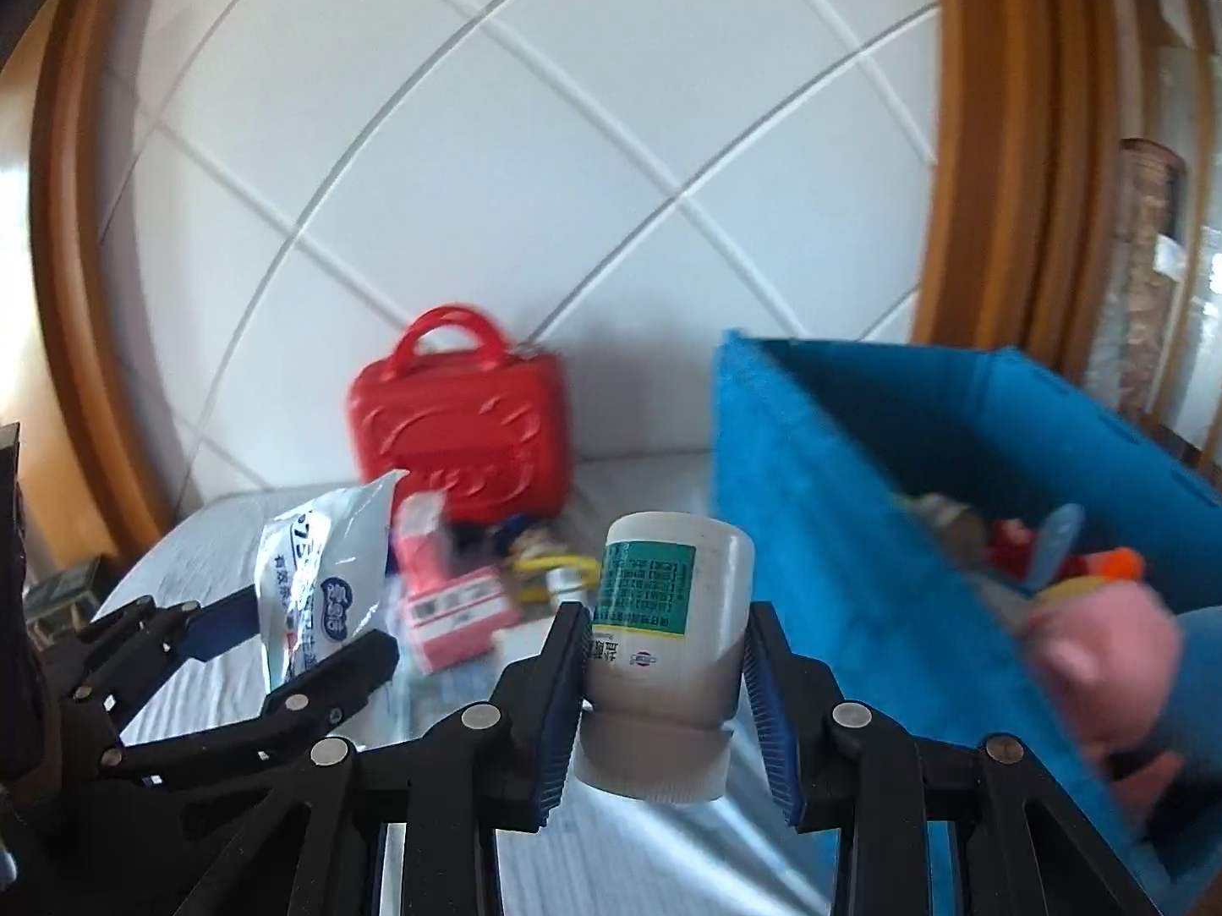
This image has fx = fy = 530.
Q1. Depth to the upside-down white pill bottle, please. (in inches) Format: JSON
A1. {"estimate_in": 3.9}

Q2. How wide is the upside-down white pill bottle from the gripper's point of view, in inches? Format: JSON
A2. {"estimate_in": 1.3}

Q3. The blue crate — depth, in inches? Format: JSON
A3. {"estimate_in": 11.2}

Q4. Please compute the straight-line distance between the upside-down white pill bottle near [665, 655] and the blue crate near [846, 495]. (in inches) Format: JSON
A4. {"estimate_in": 8.3}

